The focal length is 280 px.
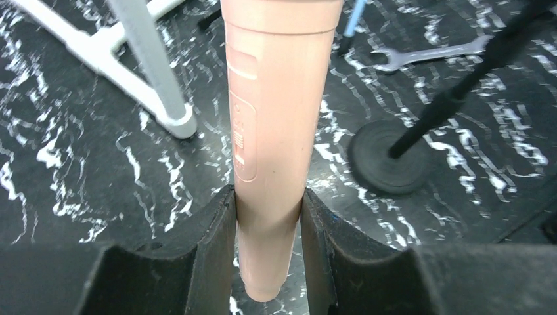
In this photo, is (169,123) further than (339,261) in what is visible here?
Yes

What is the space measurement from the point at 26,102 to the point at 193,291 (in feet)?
1.565

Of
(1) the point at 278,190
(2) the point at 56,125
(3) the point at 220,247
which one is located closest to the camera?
(3) the point at 220,247

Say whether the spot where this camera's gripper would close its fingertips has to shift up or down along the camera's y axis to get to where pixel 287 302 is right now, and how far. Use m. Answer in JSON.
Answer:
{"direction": "down", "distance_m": 0.139}

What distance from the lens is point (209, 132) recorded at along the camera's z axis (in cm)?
38.7

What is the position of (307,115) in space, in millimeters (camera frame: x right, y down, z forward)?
(12, -15, 96)

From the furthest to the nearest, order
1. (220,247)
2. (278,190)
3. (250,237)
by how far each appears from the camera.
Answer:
(250,237)
(278,190)
(220,247)

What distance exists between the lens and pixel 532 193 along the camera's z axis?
14.77 inches

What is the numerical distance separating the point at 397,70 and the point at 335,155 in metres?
0.183

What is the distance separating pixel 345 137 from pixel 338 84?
3.46 inches

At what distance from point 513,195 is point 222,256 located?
1.433ft

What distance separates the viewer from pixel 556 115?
1.392 feet

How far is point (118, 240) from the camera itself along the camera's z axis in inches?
12.95

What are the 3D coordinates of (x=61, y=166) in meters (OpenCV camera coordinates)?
(-0.271, 0.008, 0.359)

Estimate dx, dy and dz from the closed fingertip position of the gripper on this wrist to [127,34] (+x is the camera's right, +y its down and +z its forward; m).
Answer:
(-0.111, -0.115, 0.068)

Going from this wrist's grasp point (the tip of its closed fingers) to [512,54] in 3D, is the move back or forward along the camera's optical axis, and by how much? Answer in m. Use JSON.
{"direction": "forward", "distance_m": 0.042}

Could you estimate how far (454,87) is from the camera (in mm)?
244

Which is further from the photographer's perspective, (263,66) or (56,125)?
(56,125)

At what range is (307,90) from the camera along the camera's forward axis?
0.289ft

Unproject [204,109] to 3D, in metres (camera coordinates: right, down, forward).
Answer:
(-0.097, -0.072, 0.401)

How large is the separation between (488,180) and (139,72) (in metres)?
0.516

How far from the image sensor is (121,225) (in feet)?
1.100

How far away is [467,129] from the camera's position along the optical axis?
1.338 ft

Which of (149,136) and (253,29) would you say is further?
(149,136)

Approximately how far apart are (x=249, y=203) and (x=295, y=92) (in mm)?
57

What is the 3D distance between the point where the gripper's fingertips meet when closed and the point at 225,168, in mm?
228

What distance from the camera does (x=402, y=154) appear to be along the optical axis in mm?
359
